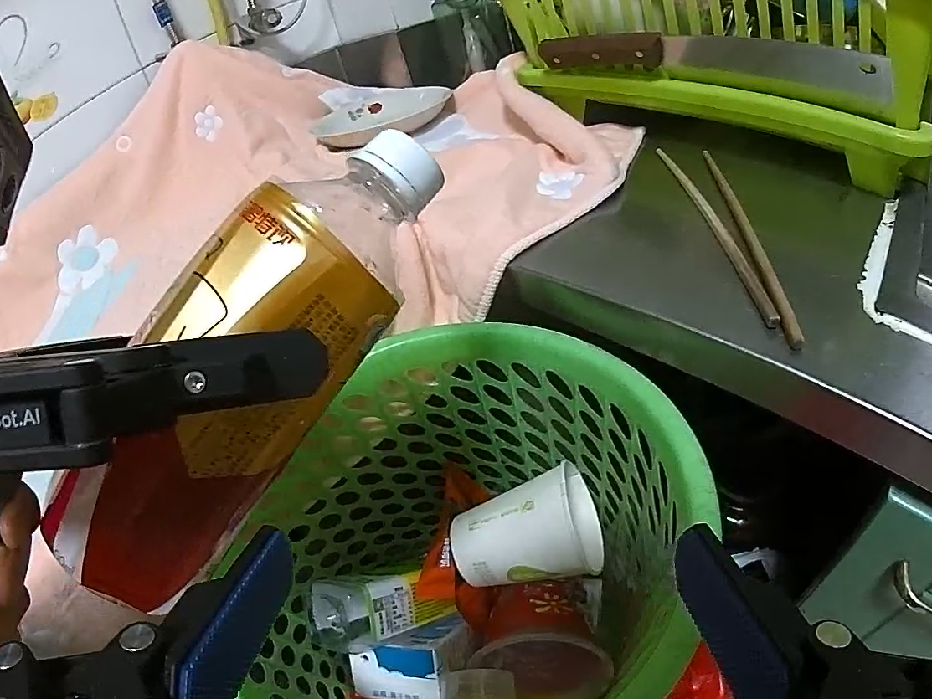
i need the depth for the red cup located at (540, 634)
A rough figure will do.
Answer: 276 mm
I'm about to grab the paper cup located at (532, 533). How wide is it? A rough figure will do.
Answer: 62 mm
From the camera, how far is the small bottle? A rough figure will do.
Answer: 296 mm
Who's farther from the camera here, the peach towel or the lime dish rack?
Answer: the peach towel
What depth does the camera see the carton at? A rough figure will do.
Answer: 287 mm
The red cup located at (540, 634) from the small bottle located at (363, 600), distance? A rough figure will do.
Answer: 110 mm
